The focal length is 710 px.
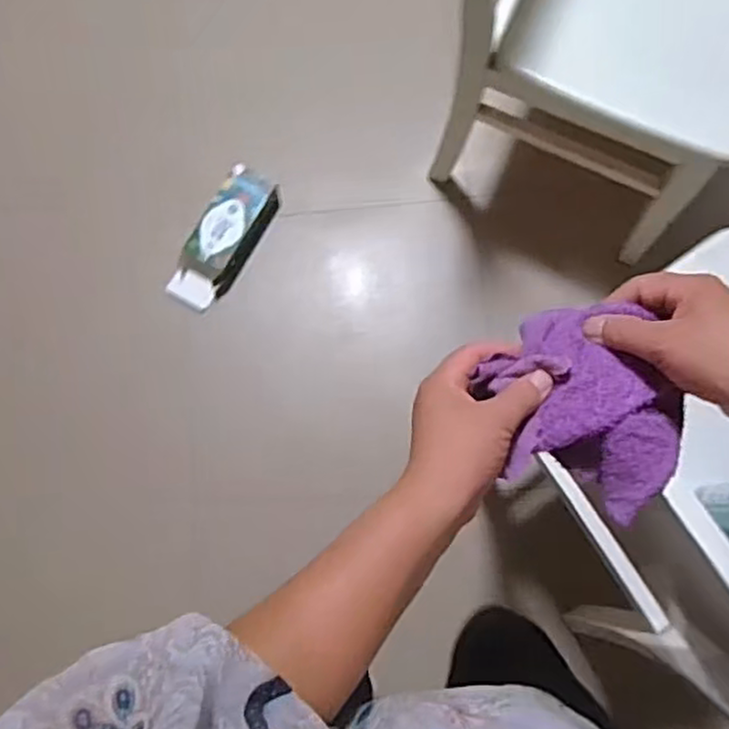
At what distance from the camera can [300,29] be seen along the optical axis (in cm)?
143.2

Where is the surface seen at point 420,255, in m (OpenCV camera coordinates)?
(0.110, -0.213, 1.399)

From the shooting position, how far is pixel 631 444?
436mm

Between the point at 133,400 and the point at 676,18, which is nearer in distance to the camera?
the point at 676,18

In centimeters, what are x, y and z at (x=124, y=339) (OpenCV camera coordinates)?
(-46.5, -4.9, 138.4)

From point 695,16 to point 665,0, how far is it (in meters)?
0.055

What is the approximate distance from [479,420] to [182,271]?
44.08 inches

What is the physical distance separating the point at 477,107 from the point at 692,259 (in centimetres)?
45.6

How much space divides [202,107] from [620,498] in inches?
50.87

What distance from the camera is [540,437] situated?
0.446 meters

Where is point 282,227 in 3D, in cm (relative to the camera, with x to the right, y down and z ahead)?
(-16.7, -27.8, 144.6)

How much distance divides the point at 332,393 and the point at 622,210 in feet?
2.235

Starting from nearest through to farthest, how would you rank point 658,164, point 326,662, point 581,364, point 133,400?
point 326,662, point 581,364, point 658,164, point 133,400

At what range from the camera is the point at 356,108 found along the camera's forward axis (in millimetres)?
1481

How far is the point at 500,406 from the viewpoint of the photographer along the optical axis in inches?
17.00

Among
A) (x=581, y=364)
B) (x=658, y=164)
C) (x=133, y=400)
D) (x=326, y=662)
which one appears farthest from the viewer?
(x=133, y=400)

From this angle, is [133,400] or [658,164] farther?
[133,400]

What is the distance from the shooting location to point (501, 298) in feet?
4.480

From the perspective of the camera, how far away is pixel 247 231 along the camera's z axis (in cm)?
143.1

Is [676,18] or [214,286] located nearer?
[676,18]

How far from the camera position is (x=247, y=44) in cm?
144.0

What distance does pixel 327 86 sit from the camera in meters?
1.471

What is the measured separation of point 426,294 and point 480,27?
516mm
